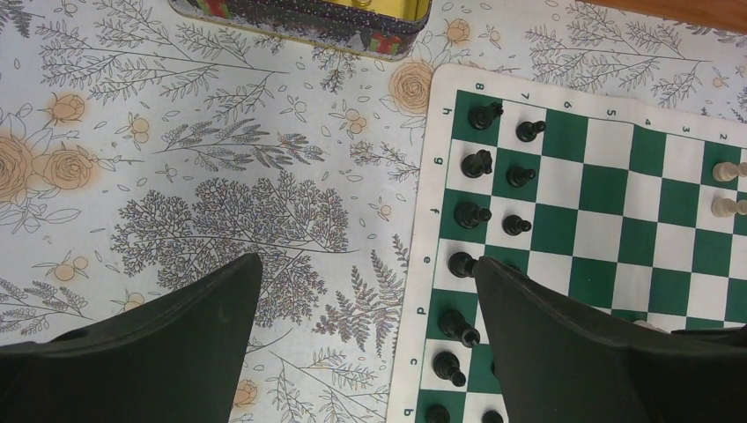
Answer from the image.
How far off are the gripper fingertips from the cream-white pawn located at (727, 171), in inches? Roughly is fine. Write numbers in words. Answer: thirteen inches
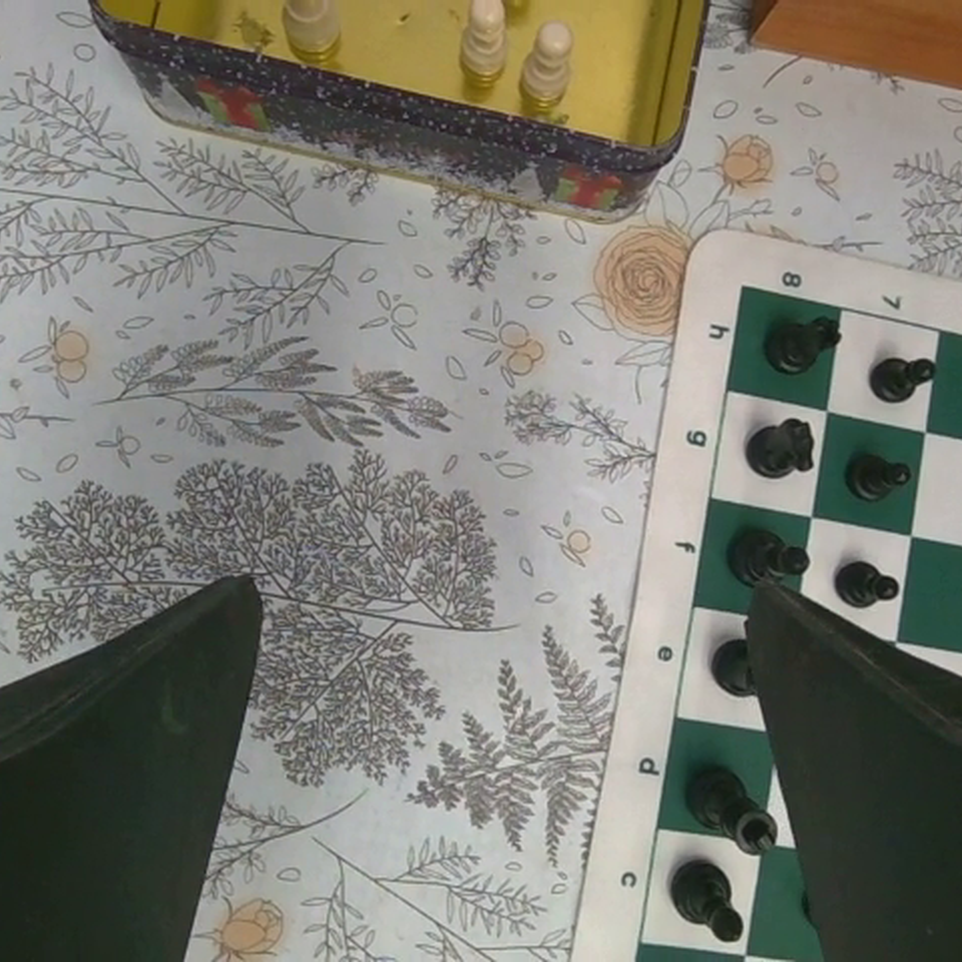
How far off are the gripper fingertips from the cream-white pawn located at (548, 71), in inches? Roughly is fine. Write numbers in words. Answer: eight inches
